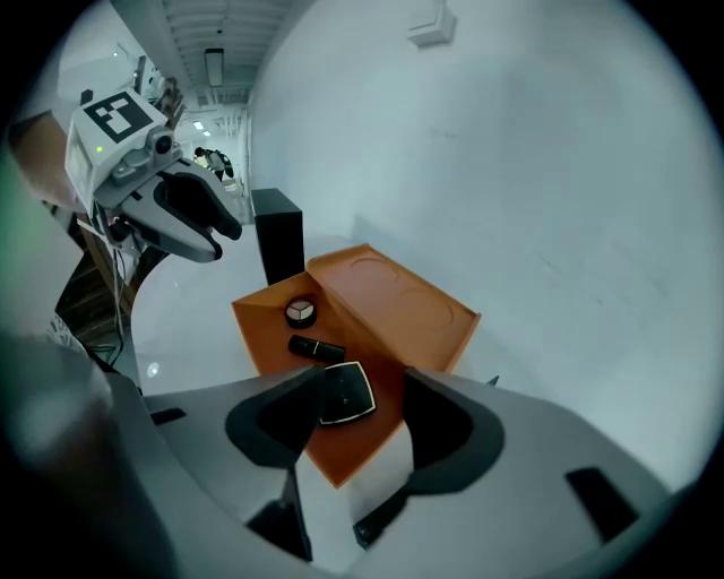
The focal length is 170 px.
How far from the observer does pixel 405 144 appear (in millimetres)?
306

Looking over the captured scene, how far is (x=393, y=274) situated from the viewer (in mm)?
281

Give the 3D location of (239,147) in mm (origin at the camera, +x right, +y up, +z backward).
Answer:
(-2449, 2783, -2363)

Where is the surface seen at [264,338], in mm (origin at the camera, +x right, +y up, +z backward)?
(-144, -75, -224)

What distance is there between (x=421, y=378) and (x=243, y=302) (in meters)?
0.237

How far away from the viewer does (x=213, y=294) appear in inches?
10.70

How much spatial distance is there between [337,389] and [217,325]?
0.729 ft

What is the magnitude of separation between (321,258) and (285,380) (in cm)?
22.1

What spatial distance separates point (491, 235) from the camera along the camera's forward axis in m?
0.245

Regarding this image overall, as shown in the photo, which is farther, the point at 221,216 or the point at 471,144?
the point at 471,144

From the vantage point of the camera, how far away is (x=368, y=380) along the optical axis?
0.610ft

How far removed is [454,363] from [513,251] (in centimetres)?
21.6

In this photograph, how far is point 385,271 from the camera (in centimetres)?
28.3

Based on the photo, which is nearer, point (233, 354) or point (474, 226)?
point (233, 354)

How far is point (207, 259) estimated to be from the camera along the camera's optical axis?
11.5 cm

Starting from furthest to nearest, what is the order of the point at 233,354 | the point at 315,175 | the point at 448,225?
the point at 315,175
the point at 448,225
the point at 233,354

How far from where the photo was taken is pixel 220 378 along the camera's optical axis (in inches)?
6.64
